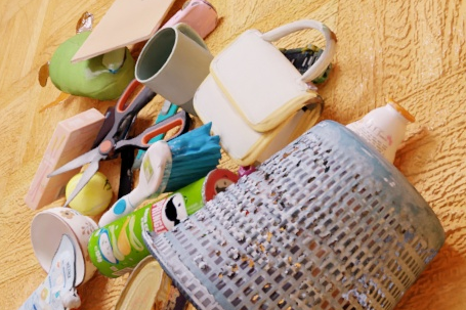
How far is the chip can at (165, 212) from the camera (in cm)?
111.6
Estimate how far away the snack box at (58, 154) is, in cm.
137.9
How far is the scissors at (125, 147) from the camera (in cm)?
130.4
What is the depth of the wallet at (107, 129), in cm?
138.6
